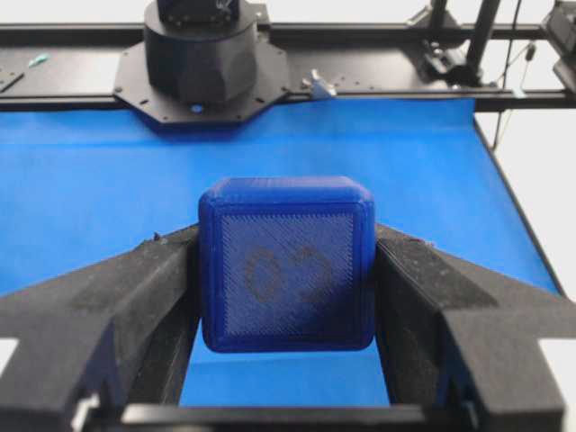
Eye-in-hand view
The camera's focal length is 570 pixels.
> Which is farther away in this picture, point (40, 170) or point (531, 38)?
point (531, 38)
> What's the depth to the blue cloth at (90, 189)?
55.9 centimetres
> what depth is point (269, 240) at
13.0 centimetres
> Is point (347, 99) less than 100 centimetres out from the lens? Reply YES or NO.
YES
